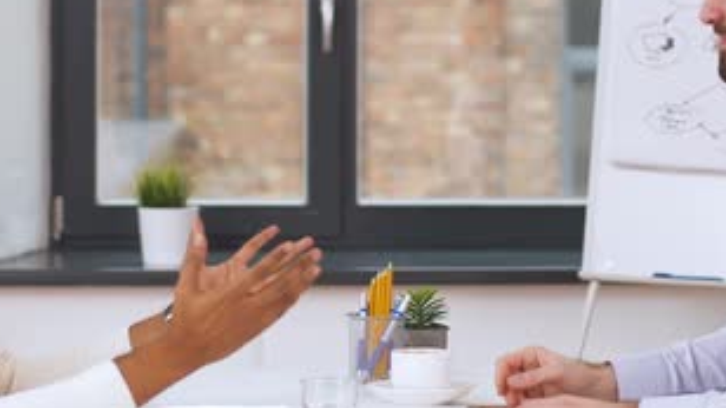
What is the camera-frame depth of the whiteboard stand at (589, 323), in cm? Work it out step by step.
Opposite edges: (594, 279), (579, 358)
Actual span parallel to the image plane ≈ 16.8 cm
Span in the image = √((594 - 579)² + (358 - 279)²) = 80 px
Focal length ≈ 1750 px
Distance = focal length × actual span / span in the image = 1750 × 16.8 / 80 = 367.5 cm
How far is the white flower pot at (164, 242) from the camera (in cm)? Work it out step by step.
Opposite edges: (168, 207), (168, 271)
Actual span parallel to the image plane ≈ 14.1 cm
Span in the image = 271 - 207 = 64 px
Distance = focal length × actual span / span in the image = 1750 × 14.1 / 64 = 385.5 cm
